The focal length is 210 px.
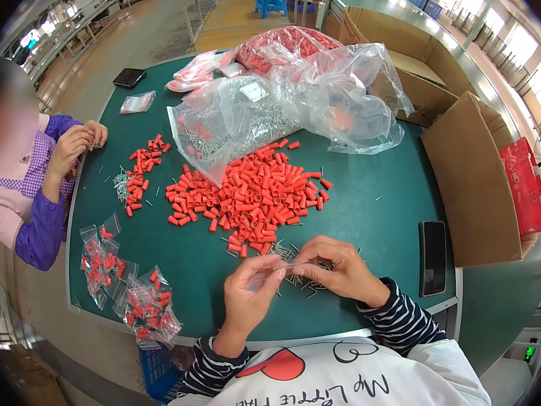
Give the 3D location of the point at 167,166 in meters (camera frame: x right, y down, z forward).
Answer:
(-0.220, -0.077, 0.400)

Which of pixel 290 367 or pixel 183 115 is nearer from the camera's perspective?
pixel 290 367

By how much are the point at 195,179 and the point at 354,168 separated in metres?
0.318

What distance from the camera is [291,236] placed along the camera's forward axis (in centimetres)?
36.0

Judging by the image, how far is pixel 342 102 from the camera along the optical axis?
318 millimetres

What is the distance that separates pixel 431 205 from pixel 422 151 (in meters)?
0.142

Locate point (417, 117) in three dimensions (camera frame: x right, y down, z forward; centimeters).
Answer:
(38.0, -22.5, 40.8)

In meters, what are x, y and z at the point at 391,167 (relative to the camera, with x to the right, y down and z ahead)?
(0.271, -0.081, 0.404)

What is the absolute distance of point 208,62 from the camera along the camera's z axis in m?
0.442

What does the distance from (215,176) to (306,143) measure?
0.197 m

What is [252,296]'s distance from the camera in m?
0.255

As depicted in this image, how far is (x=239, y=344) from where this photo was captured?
255 millimetres

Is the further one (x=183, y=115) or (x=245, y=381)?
(x=183, y=115)

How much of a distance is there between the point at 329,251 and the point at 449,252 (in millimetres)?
343

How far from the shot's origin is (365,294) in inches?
9.56

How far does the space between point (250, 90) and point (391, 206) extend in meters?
0.370

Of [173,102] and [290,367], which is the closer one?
[290,367]

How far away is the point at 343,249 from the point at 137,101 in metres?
0.621

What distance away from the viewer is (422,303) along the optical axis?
306mm

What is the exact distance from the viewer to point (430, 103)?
1.156 ft

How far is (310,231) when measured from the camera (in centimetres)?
36.4
